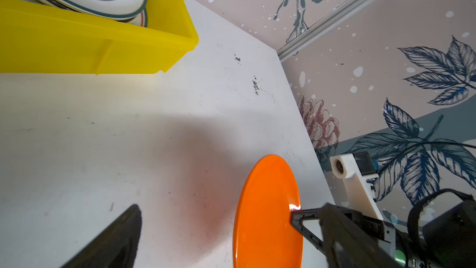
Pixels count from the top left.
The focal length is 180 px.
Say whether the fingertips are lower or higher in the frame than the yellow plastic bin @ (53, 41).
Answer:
lower
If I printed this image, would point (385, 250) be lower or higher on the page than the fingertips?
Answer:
lower
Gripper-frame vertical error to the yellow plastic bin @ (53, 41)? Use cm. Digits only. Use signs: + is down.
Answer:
-6.4
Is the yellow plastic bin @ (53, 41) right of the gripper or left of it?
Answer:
left
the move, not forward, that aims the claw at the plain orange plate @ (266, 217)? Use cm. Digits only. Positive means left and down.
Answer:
[-4.7, +12.6]
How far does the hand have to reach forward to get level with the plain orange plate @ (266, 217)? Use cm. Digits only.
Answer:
8.3
